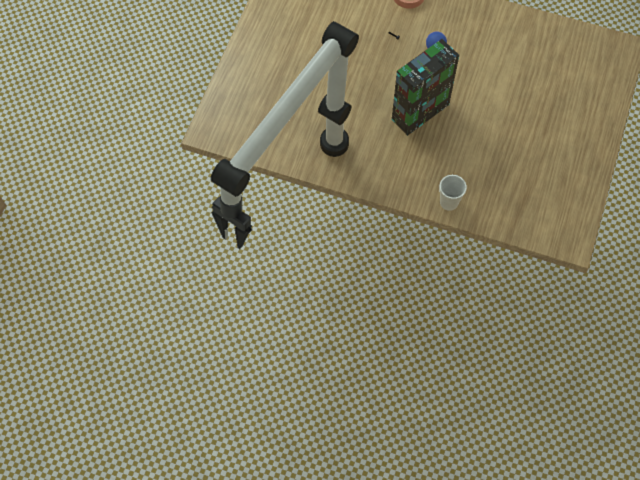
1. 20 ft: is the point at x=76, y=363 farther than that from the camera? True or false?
false
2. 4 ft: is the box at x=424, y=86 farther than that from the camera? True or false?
true
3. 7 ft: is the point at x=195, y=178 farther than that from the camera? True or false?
true
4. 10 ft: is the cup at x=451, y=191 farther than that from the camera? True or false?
false
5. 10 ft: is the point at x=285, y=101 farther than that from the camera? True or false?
false
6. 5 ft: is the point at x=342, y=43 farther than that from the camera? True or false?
true
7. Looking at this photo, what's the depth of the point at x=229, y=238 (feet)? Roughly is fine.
The camera is 11 ft from the point at x=229, y=238.
